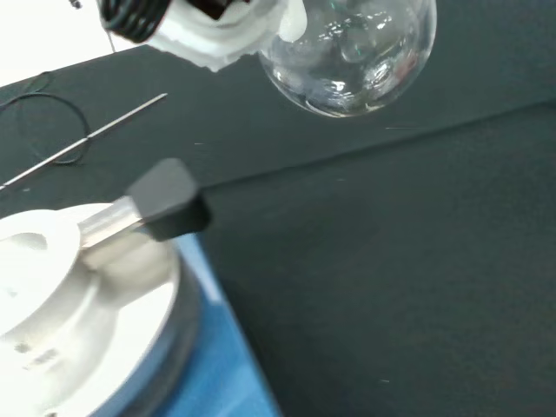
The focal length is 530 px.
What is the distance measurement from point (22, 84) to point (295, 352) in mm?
595

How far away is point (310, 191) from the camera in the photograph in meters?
0.399

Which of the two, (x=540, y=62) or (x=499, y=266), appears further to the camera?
(x=540, y=62)

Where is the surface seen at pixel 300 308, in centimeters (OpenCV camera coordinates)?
(1.2, 6.1, 32.3)

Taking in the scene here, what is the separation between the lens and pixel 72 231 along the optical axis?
0.237 m

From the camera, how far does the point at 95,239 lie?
9.27 inches

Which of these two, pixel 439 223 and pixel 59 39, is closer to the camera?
pixel 439 223

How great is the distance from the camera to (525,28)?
1.583 feet

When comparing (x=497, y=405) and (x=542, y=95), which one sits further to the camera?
(x=542, y=95)

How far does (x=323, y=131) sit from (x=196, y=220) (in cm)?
23.7

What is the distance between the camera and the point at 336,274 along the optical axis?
33.5cm

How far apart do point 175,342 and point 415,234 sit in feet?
0.581

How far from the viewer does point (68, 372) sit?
0.709 ft

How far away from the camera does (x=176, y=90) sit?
1.899 feet

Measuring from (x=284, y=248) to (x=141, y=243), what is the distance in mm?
135

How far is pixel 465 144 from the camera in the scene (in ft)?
1.282

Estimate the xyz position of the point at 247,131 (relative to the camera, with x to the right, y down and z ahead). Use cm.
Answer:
(-3.0, -7.1, 48.2)

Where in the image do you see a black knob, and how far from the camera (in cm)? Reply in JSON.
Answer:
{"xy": [166, 201], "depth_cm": 23.7}
